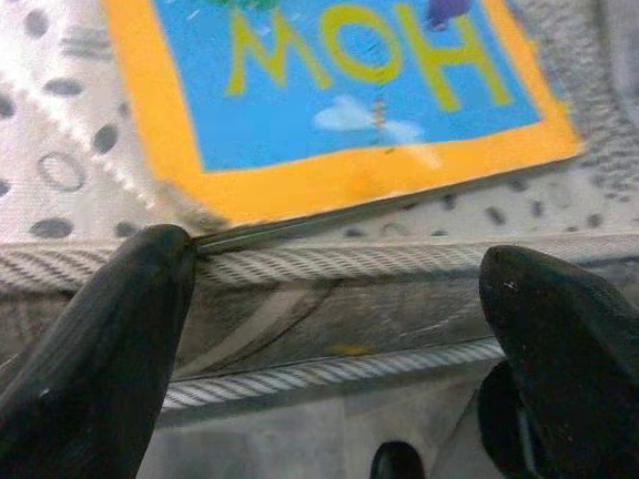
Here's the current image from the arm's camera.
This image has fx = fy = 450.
The scene depth at the point at (131, 210) is 109 mm.
The scene depth at the point at (234, 140) is 117 mm.
The scene depth at the point at (156, 283) is 76 mm.
The scene depth at the point at (575, 202) is 170 mm.
The scene depth at the point at (472, 134) is 156 mm.
The scene depth at the point at (501, 162) is 159 mm.
In camera coordinates, the point at (426, 305) has a depth of 137 mm.
